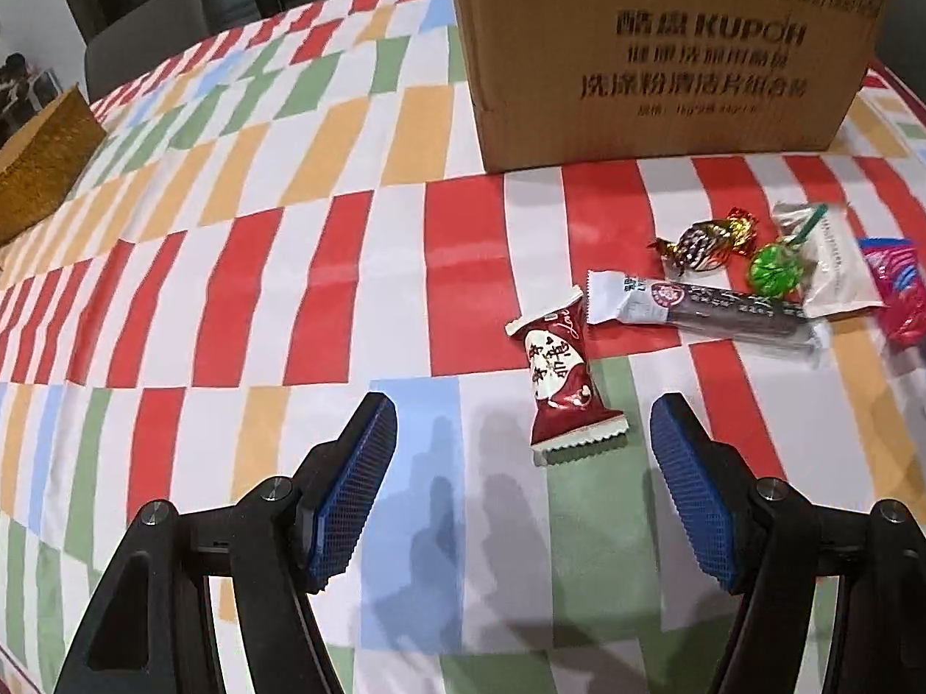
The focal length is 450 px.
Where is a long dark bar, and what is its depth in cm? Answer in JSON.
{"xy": [706, 310], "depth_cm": 16.9}
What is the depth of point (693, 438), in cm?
9.2
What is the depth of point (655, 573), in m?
0.130
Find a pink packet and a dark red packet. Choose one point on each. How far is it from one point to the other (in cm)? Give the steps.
Pink packet: at (905, 295), depth ≈ 15.3 cm
Dark red packet: at (562, 376), depth ≈ 15.7 cm
Offset across the image ≈ 16.4 cm
Depth offset = 15.7 - 15.3 = 0.4 cm
Straight-line distance = √(offset across the image² + depth offset²) = √(16.4² + 0.4²) = 16.4 cm
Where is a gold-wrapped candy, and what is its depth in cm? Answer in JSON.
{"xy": [709, 240], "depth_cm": 18.8}
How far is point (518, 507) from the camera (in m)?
0.148
